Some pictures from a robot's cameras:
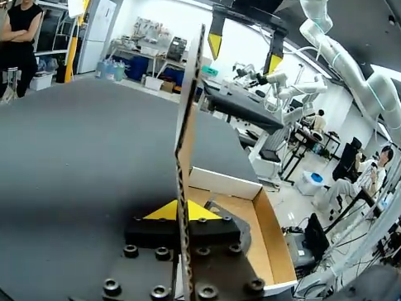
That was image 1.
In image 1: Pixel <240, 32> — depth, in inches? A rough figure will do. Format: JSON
{"result_in": 153}
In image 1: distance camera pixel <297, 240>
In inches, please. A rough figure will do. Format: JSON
{"result_in": 34}
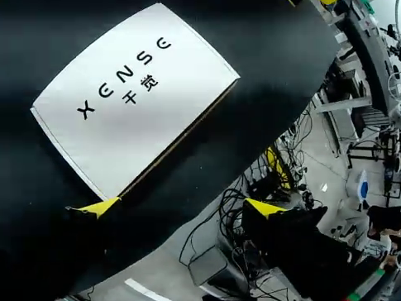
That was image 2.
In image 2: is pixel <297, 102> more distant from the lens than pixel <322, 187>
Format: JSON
{"result": false}
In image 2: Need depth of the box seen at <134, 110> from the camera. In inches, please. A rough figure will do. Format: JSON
{"result_in": 6}
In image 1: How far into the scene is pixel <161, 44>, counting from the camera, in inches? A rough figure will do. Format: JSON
{"result_in": 158}
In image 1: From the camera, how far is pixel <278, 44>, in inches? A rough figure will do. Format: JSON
{"result_in": 9}
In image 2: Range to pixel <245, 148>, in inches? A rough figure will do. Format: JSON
{"result_in": 9}
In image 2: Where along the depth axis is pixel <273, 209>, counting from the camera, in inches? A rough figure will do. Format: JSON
{"result_in": 3}
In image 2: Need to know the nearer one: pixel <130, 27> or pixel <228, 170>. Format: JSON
{"result": "pixel <130, 27>"}
